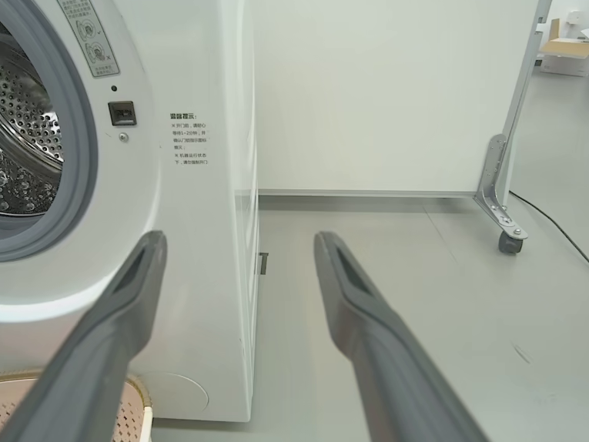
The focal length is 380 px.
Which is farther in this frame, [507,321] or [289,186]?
[289,186]

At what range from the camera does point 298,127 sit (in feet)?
2.878

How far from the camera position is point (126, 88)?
0.888 ft

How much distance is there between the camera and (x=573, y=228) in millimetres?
997

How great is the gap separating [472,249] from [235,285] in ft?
2.303

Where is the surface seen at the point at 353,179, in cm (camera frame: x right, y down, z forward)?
(14.0, -10.1, 96.2)

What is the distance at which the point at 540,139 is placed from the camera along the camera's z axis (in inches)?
59.02

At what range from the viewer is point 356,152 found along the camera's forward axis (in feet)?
3.019

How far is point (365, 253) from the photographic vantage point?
873mm

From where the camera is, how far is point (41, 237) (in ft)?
1.097

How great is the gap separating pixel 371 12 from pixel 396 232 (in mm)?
484

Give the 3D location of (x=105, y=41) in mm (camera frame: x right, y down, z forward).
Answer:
(-136, -132, 251)

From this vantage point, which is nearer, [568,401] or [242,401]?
[242,401]

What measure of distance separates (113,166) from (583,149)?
160.5 cm

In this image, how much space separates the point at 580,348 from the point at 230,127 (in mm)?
700

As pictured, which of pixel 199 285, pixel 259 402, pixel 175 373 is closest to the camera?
pixel 199 285

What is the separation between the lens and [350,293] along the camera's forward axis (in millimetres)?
85

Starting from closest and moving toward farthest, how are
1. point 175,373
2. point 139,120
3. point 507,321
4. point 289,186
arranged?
point 139,120 < point 175,373 < point 507,321 < point 289,186

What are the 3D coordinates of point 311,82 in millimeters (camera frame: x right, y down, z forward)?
(35, -297, 820)

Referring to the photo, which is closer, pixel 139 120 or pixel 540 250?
pixel 139 120

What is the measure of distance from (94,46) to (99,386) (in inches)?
10.81

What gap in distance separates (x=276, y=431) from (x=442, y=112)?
715 mm

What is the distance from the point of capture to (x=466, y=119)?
88.6cm
